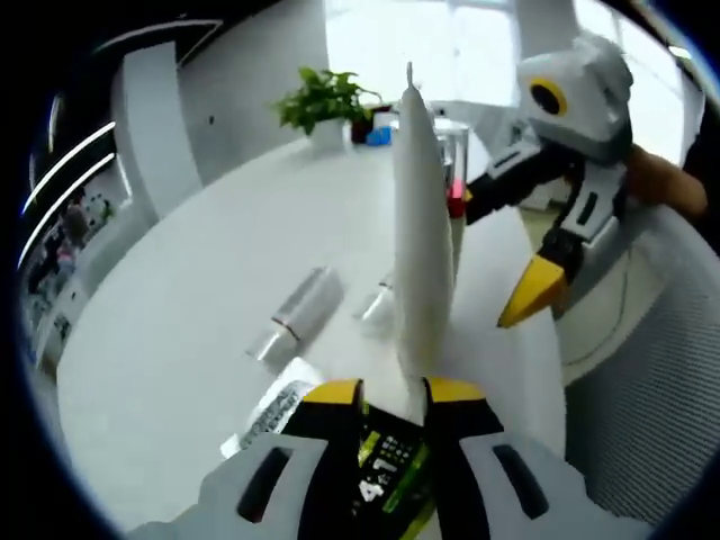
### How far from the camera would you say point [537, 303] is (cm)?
12.5 centimeters.

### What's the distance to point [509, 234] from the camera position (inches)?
12.2 inches.

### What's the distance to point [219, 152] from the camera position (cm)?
207.6 centimeters.

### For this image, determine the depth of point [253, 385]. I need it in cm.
17.5 centimeters.

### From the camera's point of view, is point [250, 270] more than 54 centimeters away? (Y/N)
N.

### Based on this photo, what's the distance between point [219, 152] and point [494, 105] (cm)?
296.3 centimeters.

